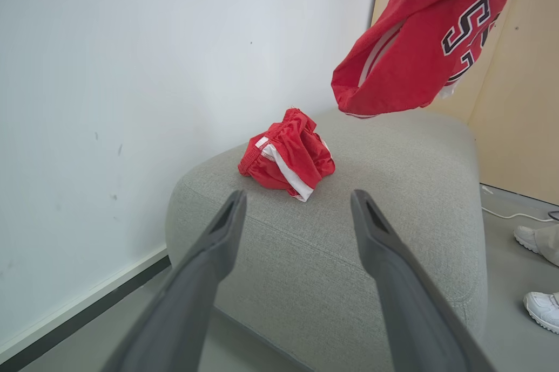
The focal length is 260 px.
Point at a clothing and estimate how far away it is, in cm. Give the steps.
Pixel: (410, 57)
Endpoints: (377, 21), (466, 69)
Size in pixels = sqrt((466 - 377)^2 + (69 - 21)^2) = 101 px
True size ≈ 11.4 cm
Distance from the camera = focal length * true size / size in pixels = 260 * 11.4 / 101 = 29.3 cm
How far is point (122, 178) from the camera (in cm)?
51.2
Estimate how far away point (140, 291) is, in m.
0.613
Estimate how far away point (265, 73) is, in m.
0.777
